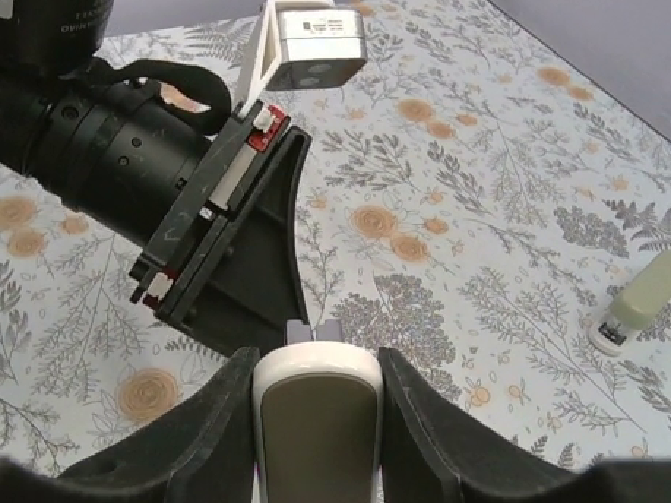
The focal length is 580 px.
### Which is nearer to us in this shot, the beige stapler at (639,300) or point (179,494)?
point (179,494)

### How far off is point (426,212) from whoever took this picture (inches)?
20.4 in

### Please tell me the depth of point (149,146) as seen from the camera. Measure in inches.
9.0 in

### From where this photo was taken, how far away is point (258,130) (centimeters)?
23.8 cm

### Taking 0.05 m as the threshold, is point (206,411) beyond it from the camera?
yes

